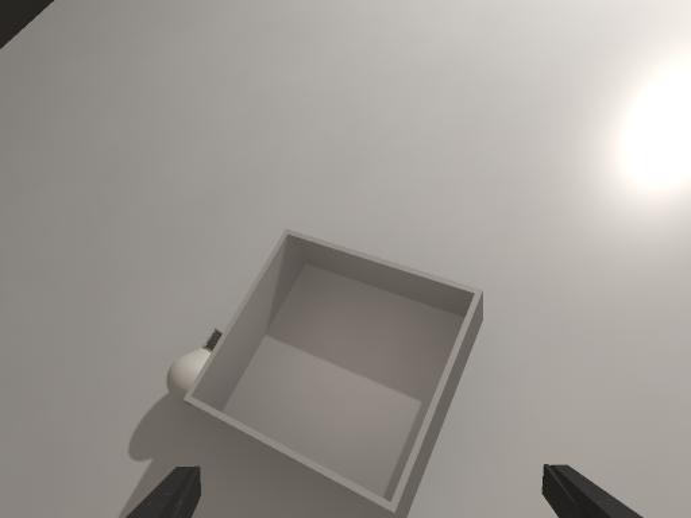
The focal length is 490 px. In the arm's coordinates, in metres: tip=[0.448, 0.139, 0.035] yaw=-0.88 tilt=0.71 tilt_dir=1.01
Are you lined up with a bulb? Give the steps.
Bulb: pixel (189, 368)
Where the gripper would land if it went straight down: (423, 512)
Error right in the picture ≈ -0.108 m
Error up in the picture ≈ 0.064 m
Picture right, in the arm's axes = (cos(yaw), sin(yaw)) = (cos(-0.88), sin(-0.88)) = (0.637, -0.771)
Picture up, in the arm's axes = (-sin(yaw), cos(yaw)) = (0.771, 0.637)
Move = error right · picture right + error up · picture up = -0.108 · (0.637, -0.771) + 0.064 · (0.771, 0.637) = (-0.019, 0.124) m
Goal = tip + move = (0.448, 0.139) + (-0.019, 0.124) = (0.429, 0.263) m
Length of the move = √((-0.019)² + 0.124²) = 0.125 m
Lined up (within 0.02 m)? 0.125 ≥ 0.02, so no
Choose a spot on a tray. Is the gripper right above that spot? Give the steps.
Tray: pixel (344, 364)
Where the gripper would land if it went straight down: (423, 512)
Error right in the picture ≈ -0.034 m
Error up in the picture ≈ 0.067 m
Picture right, in the arm's axes = (cos(yaw), sin(yaw)) = (cos(-0.88), sin(-0.88)) = (0.637, -0.771)
Picture up, in the arm's axes = (-sin(yaw), cos(yaw)) = (0.771, 0.637)
Move = error right · picture right + error up · picture up = -0.034 · (0.637, -0.771) + 0.067 · (0.771, 0.637) = (0.030, 0.069) m
Goal = tip + move = (0.448, 0.139) + (0.030, 0.069) = (0.478, 0.208) m
Length of the move = √(0.030² + 0.069²) = 0.075 m
Lined up (within 0.02 m)? 0.075 ≥ 0.02, so no
